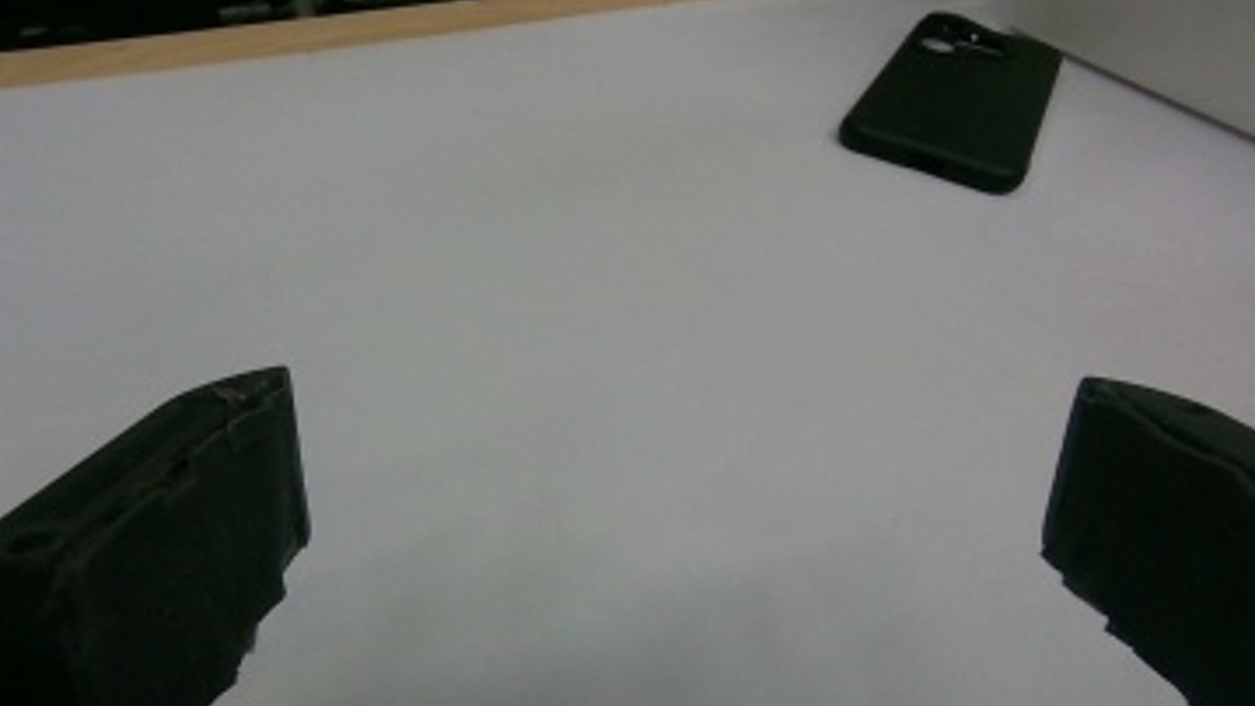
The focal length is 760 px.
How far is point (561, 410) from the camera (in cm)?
20.5
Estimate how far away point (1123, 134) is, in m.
0.350
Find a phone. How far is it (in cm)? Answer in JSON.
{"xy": [945, 113], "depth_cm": 32.9}
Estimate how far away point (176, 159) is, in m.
0.279
